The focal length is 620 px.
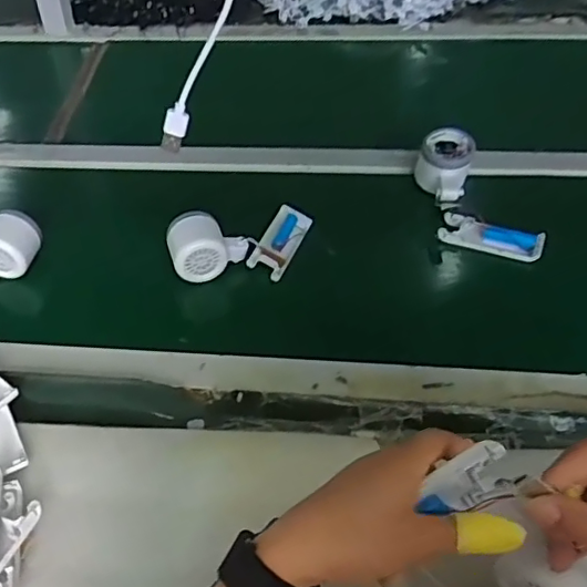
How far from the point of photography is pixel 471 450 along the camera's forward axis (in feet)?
1.184

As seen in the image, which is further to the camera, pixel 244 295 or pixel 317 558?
pixel 244 295

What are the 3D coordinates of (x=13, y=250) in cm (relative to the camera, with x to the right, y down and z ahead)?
(-29.8, -4.5, 63.0)

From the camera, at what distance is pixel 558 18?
41.30 inches

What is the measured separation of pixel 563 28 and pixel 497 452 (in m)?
0.880

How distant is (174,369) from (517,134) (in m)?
1.037

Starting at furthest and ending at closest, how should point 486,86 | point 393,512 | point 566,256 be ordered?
1. point 486,86
2. point 566,256
3. point 393,512

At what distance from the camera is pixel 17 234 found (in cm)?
63.3

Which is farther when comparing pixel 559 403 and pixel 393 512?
pixel 559 403

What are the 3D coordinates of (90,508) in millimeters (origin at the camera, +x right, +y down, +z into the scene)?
(-161, 171, 455)

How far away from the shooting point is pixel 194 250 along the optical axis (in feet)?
2.084

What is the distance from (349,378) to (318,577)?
0.248 meters

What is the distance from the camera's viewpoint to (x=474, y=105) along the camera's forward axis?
1.408m

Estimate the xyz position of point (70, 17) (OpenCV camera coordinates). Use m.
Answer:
(-0.367, -0.444, 1.021)

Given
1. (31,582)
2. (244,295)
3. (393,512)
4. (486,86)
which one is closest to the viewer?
(393,512)

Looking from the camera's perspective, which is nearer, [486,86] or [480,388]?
[480,388]

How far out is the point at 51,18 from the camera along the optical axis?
3.254ft

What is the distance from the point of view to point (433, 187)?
2.460 feet

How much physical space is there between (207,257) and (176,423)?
0.616 ft

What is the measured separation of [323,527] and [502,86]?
3.856 feet

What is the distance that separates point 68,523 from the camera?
1.467ft

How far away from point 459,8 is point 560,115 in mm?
312

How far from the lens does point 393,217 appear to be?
821 mm
